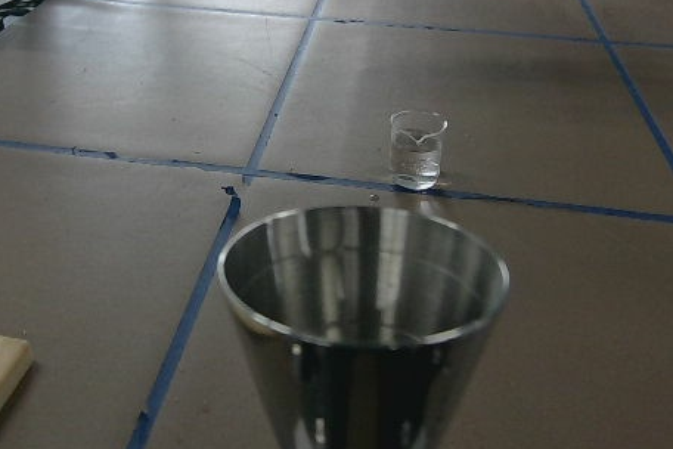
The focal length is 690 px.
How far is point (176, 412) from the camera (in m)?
0.411
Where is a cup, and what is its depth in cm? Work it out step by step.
Location: (413, 163)
Edge pixels: (390, 150), (442, 150)
Size in the image = 442 - 390 = 52 px
Real size ≈ 4.6 cm
Depth = focal length * real size / size in the image = 690 * 4.6 / 52 = 61.0 cm
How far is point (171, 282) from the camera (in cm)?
50.8
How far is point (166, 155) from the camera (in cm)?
65.9
